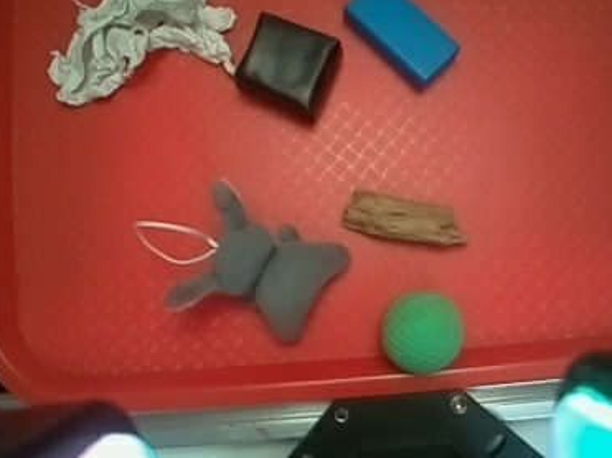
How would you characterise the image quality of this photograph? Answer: The image is somewhat soft and low in resolution, although the main objects remain clearly recognisable.
Give the depth of the black box seen at (291, 68) relative to the camera. Answer in mm. Number only. Answer: 284
Let me check the distance from the point at (459, 371) to the smooth block seen at (401, 30). Answer in mm. Number only. Answer: 184
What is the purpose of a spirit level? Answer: A spirit level is used to check whether a surface is perfectly horizontal or vertical.
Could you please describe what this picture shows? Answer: A red tray is seen from above, holding a grey stuffed toy with a string loop, a green ball, a brown piece of wood, a blue block, a black square object and a crumpled pale material, with parts of a gripper visible at the bottom edge.
Please determine how far apart the green ball seen at (424, 333) and the grey toy seen at (259, 272) are. Answer in mm. Number only. Answer: 85
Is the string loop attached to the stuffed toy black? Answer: No, the loop is white.
Let me know the depth of the point at (256, 257). Answer in mm. Number only. Answer: 265
